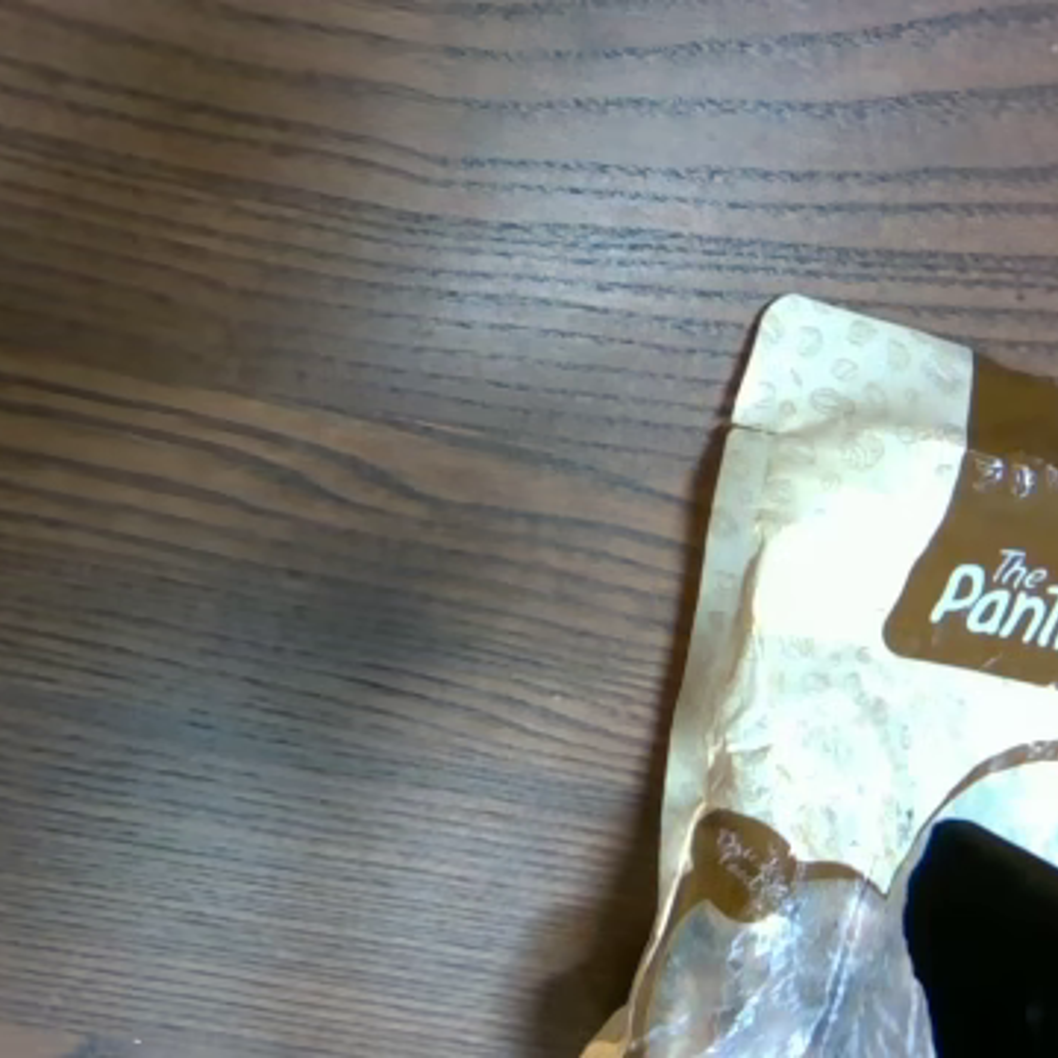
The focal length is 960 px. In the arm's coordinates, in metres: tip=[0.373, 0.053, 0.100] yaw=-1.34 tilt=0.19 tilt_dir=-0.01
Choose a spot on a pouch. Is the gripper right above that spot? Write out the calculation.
Pouch: pixel (941, 677)
Spot straight below the gripper: (388, 555)
Gap right in the picture: about 0.115 m
Gap up in the picture: about -0.023 m
Picture right, in the arm's axes = (cos(yaw), sin(yaw)) = (cos(-1.34), sin(-1.34)) = (0.229, -0.973)
Picture up, in the arm's axes = (-sin(yaw), cos(yaw)) = (0.973, 0.229)
Move = gap right * picture right + gap up * picture up = 0.115 * (0.229, -0.973) + (-0.023) * (0.973, 0.229) = (0.004, -0.117) m
Goal = tip + move = (0.373, 0.053) + (0.004, -0.117) = (0.377, -0.064) m
Distance to move = sqrt(0.004^2 + (-0.117)^2) = 0.117 m
Lined up (within 0.02 m)? 0.117 >= 0.02, so no
